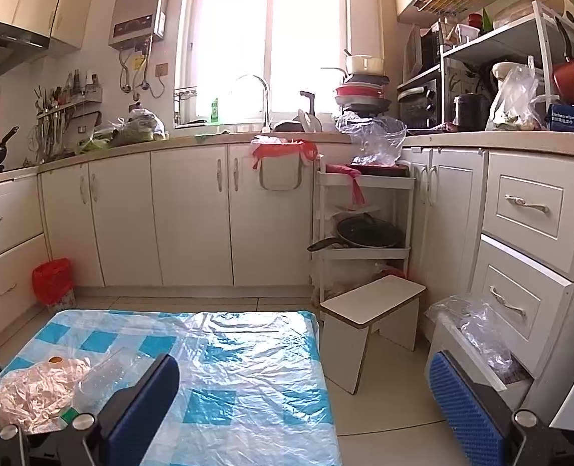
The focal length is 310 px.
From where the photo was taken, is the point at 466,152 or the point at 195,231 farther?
the point at 195,231

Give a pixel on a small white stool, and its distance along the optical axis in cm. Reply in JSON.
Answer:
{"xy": [372, 321], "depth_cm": 80.2}

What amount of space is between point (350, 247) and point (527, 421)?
111.9 centimetres

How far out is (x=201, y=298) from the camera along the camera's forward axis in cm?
146.1

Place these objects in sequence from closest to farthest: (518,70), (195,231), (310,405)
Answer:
(310,405)
(518,70)
(195,231)

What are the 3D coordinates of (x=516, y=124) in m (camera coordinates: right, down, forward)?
(0.489, -0.257, 0.505)

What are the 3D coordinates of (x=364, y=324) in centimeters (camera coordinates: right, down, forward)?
(20.9, 24.4, 78.6)

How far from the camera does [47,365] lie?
0.277 meters

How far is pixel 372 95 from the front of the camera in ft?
4.757

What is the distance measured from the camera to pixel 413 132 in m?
1.077

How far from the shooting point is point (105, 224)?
53.90 inches

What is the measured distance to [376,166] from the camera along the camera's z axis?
107.1 centimetres

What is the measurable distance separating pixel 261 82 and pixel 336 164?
2.875 feet

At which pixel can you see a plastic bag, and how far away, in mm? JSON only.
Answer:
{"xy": [480, 336], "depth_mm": 566}

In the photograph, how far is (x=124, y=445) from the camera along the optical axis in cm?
6.1

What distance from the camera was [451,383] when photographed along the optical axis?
0.084 metres

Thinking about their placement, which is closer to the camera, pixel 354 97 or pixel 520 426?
pixel 520 426

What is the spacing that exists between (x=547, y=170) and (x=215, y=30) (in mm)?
2043

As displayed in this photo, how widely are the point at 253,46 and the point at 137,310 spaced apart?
1.708m

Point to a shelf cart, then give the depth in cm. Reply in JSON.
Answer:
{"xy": [366, 253], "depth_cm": 115.1}
